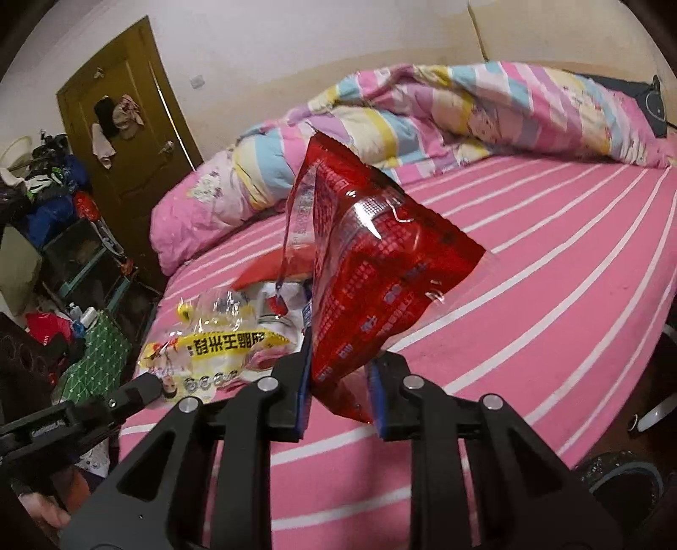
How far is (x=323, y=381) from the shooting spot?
0.301ft

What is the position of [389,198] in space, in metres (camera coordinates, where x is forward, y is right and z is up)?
(0.077, 0.015, 0.023)

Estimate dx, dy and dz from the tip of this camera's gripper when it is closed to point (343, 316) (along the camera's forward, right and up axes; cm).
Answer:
(-4.5, 0.0, 2.2)

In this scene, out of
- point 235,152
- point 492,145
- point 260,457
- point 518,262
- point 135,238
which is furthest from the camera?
point 135,238

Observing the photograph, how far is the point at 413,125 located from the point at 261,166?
391mm

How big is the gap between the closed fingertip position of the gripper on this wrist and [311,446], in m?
0.131

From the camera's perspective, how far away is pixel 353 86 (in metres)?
0.582

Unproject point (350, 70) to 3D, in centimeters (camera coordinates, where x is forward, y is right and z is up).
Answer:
(136.4, 7.2, 134.5)

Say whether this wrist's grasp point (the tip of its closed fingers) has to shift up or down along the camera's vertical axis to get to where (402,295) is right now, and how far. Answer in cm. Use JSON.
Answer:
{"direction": "up", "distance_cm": 2.9}

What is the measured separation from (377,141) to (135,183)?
5.391 ft

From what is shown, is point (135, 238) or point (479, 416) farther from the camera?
point (135, 238)

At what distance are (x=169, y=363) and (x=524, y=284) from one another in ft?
1.132

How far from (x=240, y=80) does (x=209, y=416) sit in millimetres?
1799

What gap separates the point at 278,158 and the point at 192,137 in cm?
123.3

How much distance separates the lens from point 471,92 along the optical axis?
17.80 inches

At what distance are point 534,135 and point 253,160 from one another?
73.0 cm

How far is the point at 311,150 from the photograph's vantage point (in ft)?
0.337

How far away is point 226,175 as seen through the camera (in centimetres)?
60.7

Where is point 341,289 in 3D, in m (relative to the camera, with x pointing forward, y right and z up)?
(0.083, 0.000, -0.006)

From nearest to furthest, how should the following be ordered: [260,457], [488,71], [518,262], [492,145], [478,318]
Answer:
[260,457]
[478,318]
[518,262]
[488,71]
[492,145]

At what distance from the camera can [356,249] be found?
0.260ft

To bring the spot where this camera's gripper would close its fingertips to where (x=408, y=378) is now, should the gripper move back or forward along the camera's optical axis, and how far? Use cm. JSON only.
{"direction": "back", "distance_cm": 5.0}

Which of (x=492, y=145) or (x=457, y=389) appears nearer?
(x=457, y=389)

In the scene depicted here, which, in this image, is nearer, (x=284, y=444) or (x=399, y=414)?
(x=399, y=414)

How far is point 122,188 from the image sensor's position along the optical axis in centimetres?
124.9

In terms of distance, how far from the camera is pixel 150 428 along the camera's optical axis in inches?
9.02

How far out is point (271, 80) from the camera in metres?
1.279
